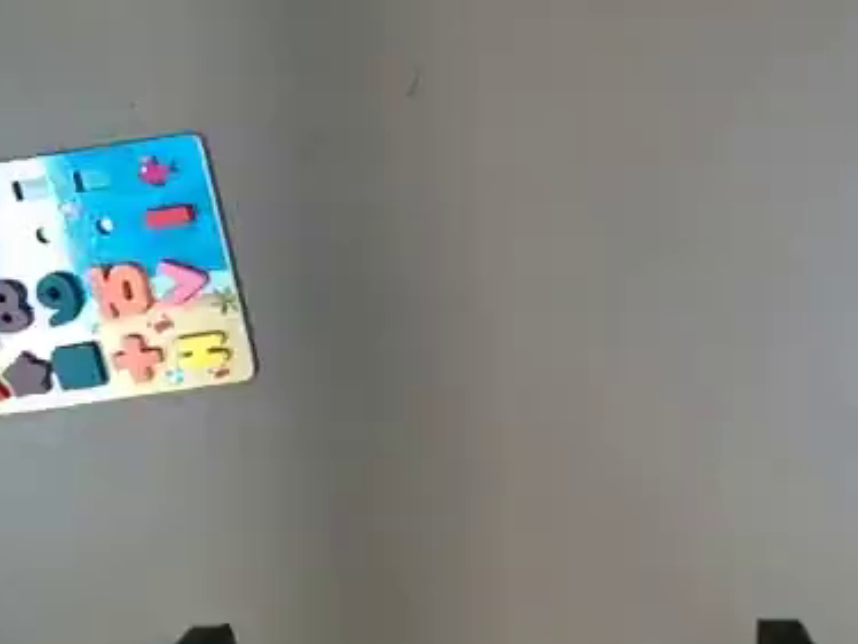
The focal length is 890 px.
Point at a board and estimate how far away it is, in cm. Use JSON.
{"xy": [63, 278], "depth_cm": 62.2}
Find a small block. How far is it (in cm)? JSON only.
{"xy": [79, 363], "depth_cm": 63.8}
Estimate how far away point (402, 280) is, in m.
0.627
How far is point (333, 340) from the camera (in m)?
0.638
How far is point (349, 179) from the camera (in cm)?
61.1
